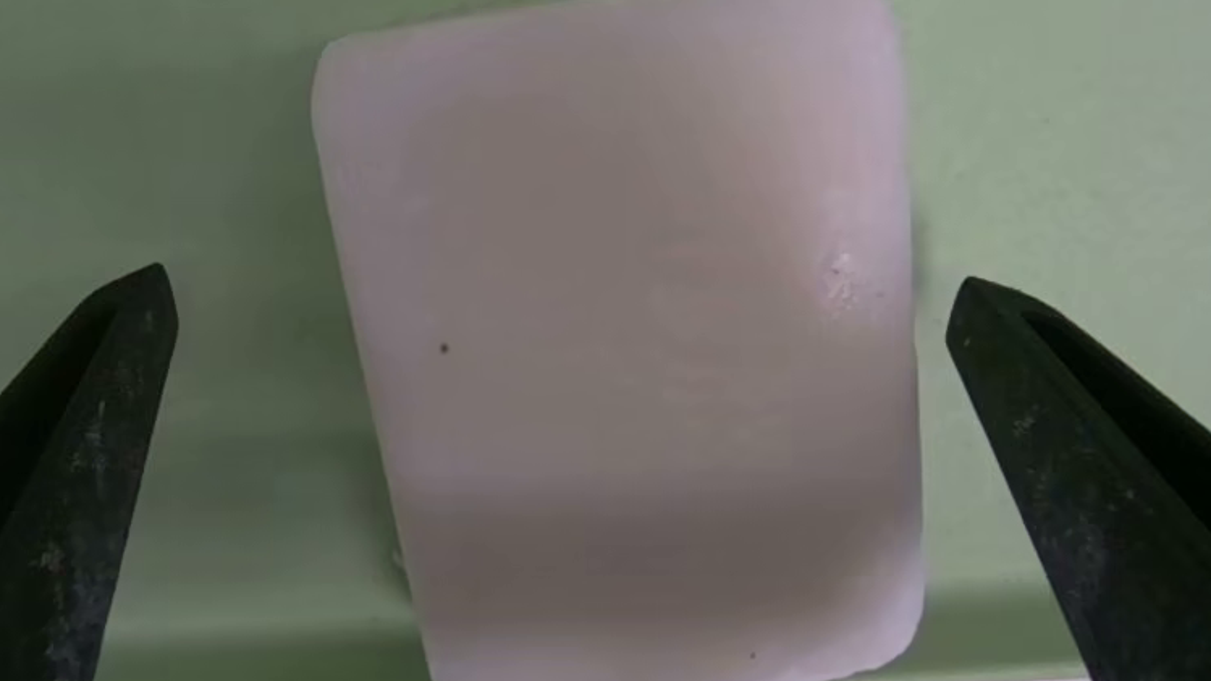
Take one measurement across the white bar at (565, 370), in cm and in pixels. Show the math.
True size ≈ 5.8 cm
Endpoints: (371, 404), (914, 312)
Size in the image = √((914 - 371)² + (404 - 312)²) = 551 px
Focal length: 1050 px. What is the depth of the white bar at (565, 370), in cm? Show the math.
Distance = focal length · true size / size in the image = 1050 · 5.8 / 551 = 11.1 cm
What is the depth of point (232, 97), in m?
0.13
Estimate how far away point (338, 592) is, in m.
0.15
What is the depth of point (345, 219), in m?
0.10
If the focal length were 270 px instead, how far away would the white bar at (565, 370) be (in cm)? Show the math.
Distance = focal length · true size / size in the image = 270 · 5.8 / 551 = 2.8 cm
